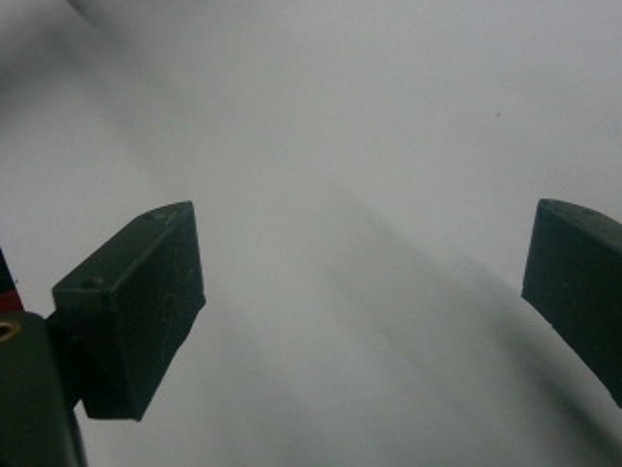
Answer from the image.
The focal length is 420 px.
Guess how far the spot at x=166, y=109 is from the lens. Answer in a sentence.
The camera is 8.9 inches from the spot at x=166, y=109.
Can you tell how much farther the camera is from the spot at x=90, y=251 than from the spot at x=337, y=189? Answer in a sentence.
The spot at x=90, y=251 is 1.5 inches farther back.
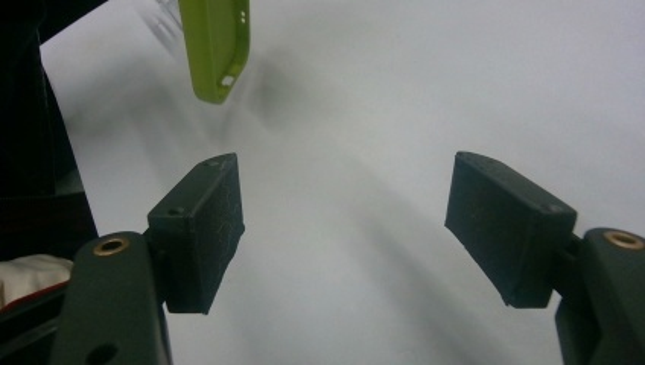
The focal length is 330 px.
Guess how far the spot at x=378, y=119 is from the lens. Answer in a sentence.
The camera is 7.8 inches from the spot at x=378, y=119.
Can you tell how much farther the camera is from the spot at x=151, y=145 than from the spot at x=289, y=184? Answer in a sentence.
The spot at x=151, y=145 is 2.4 inches farther back.
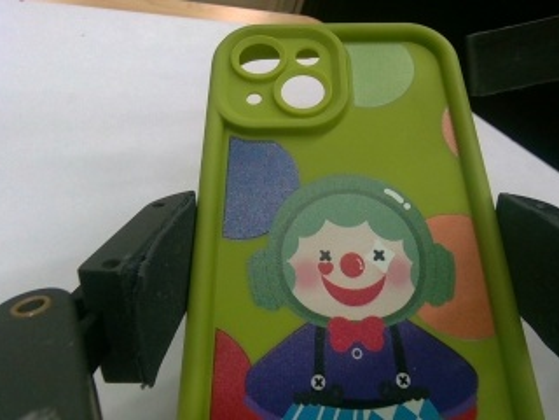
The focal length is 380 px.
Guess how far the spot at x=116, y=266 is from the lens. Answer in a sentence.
The camera is 2.5 inches from the spot at x=116, y=266.
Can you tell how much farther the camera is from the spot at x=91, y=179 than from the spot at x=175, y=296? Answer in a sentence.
The spot at x=91, y=179 is 4.1 inches farther back.
